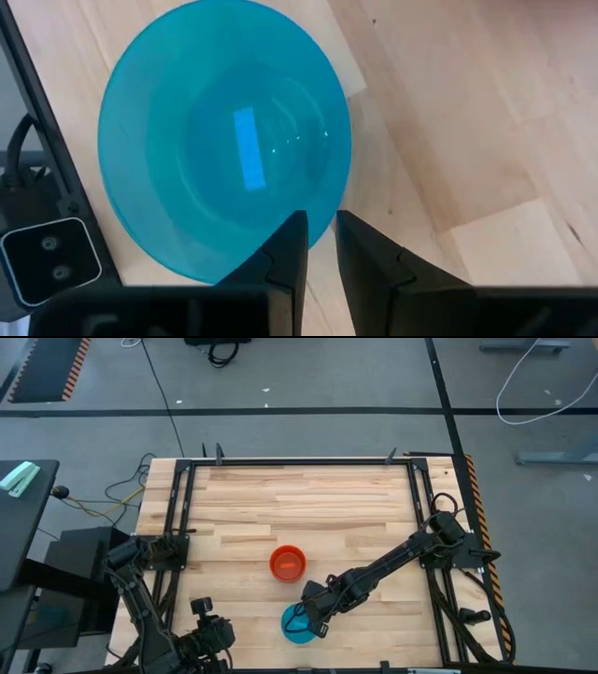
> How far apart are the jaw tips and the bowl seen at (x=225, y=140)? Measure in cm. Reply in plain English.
Straight-line range from the fingertips to the bowl seen at (x=225, y=140): 8.6 cm.
